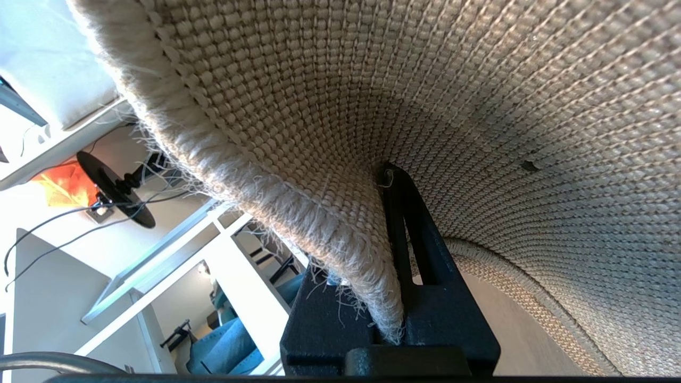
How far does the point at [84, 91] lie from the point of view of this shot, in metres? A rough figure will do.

1.12 m

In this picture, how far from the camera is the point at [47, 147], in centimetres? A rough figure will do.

111 cm

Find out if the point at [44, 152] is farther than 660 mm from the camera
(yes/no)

Yes

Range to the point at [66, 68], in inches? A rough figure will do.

41 in

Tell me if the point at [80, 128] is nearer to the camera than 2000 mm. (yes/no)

Yes

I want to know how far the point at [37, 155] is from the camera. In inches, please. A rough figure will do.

43 in

